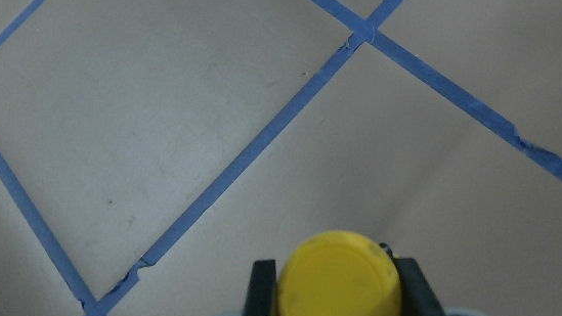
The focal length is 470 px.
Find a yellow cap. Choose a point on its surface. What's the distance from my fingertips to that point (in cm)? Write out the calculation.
Where the fingertips would meet: pixel (334, 293), depth ≈ 16.0 cm
Yellow cap: pixel (339, 281), depth ≈ 14.1 cm
Forward = object depth - fingertip depth = 14.1 - 16.0 = -1.9 cm
Right of the fingertips ≈ 0.0 cm
Down from the fingertips ≈ -1.1 cm
Total distance = √(forward² + right² + down²) = √((-1.9)² + 0.0² + (-1.1)²) = 2.2 cm
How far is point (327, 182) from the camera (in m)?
0.274
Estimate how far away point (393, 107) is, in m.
0.277
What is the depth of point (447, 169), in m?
0.257
